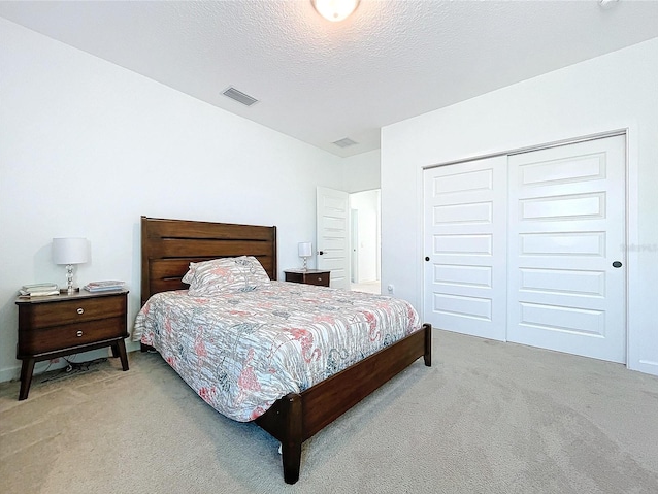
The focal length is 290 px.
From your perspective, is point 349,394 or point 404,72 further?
point 404,72

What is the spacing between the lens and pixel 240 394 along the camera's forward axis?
1447mm

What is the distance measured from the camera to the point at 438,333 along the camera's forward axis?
3.51m

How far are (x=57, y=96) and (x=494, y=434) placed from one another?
4.13 meters

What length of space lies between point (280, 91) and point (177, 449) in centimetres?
327

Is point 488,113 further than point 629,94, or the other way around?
point 488,113

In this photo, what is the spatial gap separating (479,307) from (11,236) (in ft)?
14.8

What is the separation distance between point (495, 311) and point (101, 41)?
467 cm

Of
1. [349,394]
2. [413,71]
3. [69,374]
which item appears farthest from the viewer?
[413,71]

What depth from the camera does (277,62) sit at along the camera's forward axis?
106 inches

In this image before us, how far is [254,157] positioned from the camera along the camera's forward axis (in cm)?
402

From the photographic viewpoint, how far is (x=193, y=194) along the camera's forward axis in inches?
133

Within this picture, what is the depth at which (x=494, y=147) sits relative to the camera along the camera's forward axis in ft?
10.5

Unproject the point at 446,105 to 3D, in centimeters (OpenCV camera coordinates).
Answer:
(143, -173, 352)

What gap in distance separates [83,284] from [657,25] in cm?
527

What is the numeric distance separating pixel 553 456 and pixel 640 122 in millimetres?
2813

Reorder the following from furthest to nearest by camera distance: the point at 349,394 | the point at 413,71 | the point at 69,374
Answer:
the point at 413,71 > the point at 69,374 > the point at 349,394

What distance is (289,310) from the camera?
200cm

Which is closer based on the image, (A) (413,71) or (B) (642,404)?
(B) (642,404)

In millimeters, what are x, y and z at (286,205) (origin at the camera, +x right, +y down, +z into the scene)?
(-659, -640, 4467)

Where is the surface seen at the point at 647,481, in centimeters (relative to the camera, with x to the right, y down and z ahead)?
(144, 106, 130)

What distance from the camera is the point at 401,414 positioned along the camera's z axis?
1812 millimetres

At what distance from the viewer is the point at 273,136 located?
14.0ft
